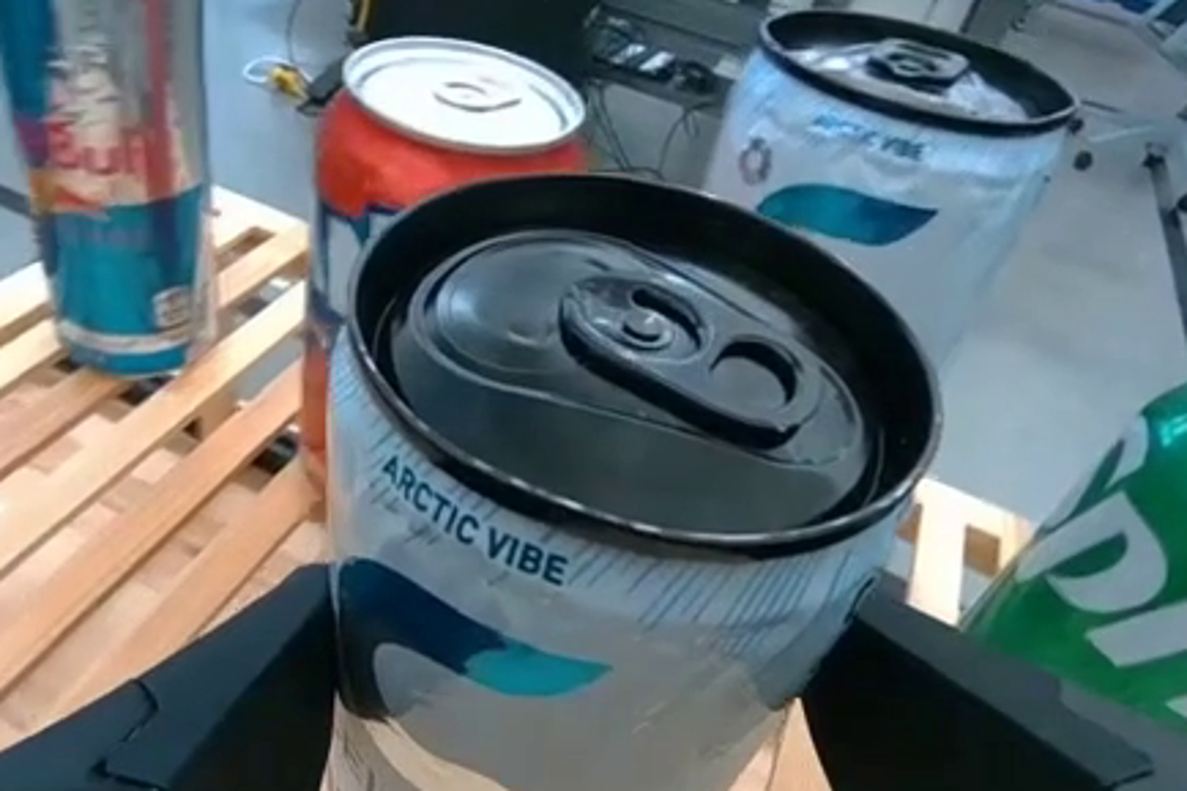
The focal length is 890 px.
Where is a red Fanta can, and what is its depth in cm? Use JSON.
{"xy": [449, 116], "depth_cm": 18.8}
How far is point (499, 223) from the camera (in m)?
0.095
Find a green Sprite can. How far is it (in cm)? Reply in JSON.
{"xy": [1185, 595], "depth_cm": 15.5}
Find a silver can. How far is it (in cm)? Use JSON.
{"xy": [638, 400], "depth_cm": 8.0}
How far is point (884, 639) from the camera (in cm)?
8.5
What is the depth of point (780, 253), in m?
0.096
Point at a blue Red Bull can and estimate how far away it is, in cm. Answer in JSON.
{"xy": [97, 12], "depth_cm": 21.7}
